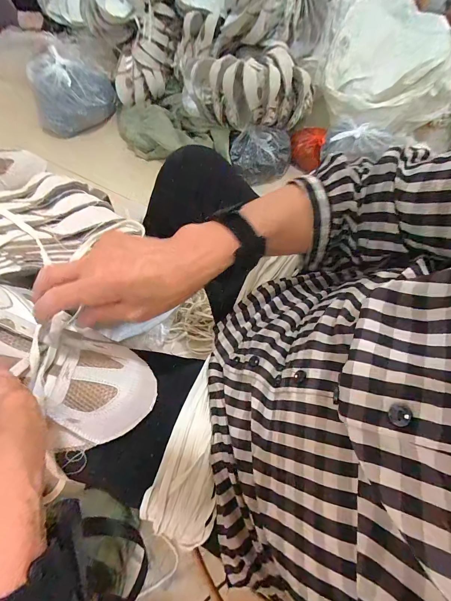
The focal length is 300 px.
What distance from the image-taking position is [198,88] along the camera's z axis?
95.8 cm

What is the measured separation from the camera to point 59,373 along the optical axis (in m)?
0.28

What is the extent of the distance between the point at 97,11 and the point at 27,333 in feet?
4.26

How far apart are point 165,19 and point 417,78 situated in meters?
0.88

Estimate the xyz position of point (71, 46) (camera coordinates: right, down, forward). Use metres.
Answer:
(-0.594, -0.982, 1.140)

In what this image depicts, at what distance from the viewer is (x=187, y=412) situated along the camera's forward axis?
32.8 cm

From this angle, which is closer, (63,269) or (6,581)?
(6,581)

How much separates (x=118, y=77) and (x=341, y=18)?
2.627 ft

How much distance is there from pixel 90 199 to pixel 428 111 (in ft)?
4.27

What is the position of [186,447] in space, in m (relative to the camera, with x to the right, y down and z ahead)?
(-0.039, 0.149, 0.299)

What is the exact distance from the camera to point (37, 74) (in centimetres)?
113.5

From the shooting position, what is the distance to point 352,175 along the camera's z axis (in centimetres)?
28.4

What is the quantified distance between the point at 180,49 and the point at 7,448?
137.3 cm

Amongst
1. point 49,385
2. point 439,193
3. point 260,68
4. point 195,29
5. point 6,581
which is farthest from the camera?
point 195,29

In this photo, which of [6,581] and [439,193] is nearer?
[6,581]

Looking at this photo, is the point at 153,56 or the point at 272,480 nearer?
the point at 272,480

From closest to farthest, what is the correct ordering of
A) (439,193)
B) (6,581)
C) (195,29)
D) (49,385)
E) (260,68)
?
1. (6,581)
2. (439,193)
3. (49,385)
4. (260,68)
5. (195,29)

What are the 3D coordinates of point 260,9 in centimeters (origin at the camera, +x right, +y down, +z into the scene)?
(9.9, -83.7, 85.0)

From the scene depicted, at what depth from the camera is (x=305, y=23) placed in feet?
3.23

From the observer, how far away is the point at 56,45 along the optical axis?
1126 millimetres

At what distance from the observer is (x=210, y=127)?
0.97 m

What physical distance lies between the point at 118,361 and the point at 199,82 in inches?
38.93

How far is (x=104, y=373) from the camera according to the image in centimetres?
28.7
